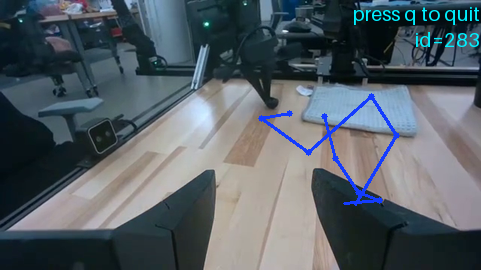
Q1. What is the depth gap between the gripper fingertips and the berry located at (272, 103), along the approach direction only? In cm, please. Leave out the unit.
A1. 40.3

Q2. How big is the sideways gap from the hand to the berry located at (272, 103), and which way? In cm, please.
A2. right by 5.3

